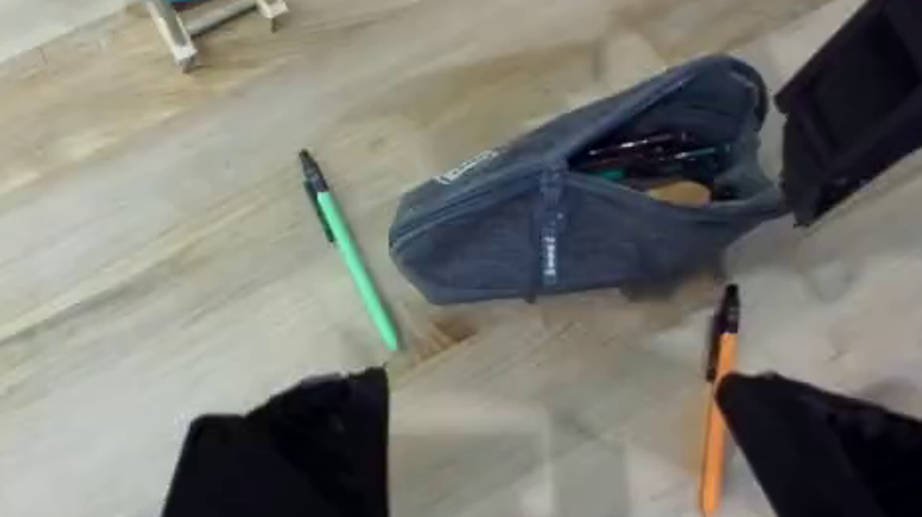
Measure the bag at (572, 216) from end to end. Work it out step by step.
True span ≈ 23.0 cm
Edges: (414, 283), (758, 139)
Span in the image = √((758 - 414)² + (283 - 139)²) = 373 px
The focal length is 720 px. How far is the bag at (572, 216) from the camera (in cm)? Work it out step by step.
Distance = focal length · true span / span in the image = 720 · 23.0 / 373 = 44.4 cm
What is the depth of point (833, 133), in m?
0.24
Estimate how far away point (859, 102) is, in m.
0.23
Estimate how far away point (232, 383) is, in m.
0.45
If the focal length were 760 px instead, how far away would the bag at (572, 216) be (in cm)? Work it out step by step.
Distance = focal length · true span / span in the image = 760 · 23.0 / 373 = 46.9 cm
